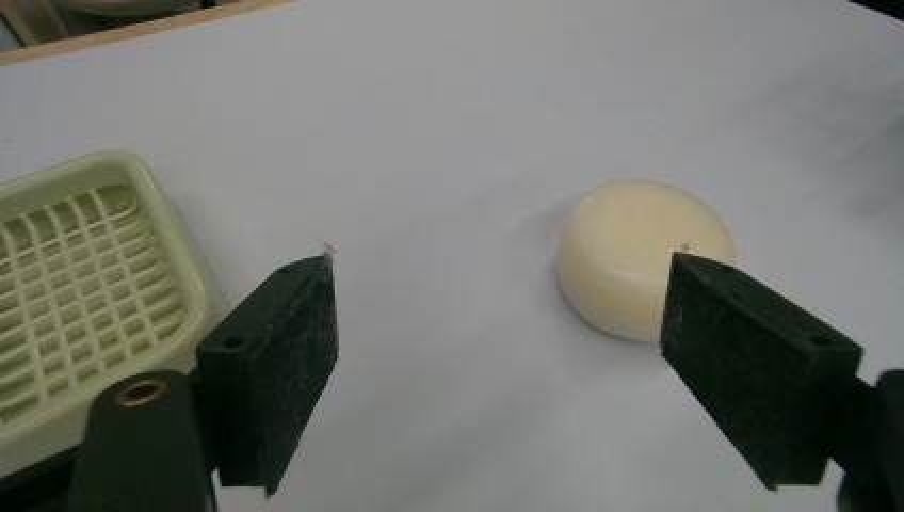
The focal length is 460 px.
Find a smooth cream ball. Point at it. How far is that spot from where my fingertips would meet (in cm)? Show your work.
Where the fingertips would meet: at (491, 287), depth ~ 11.4 cm
Smooth cream ball: at (638, 220), depth ~ 17.9 cm
Forward = object depth - fingertip depth = 17.9 - 11.4 = 6.5 cm
Right of the fingertips ~ 6.3 cm
Down from the fingertips ~ -2.1 cm
Distance = sqrt(forward**2 + right**2 + down**2) = sqrt(6.5**2 + 6.3**2 + (-2.1)**2) = 9.3 cm
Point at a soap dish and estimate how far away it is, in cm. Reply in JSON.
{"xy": [111, 304], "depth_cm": 17.4}
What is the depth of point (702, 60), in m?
0.33
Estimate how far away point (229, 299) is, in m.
0.20
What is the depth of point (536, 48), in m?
0.33
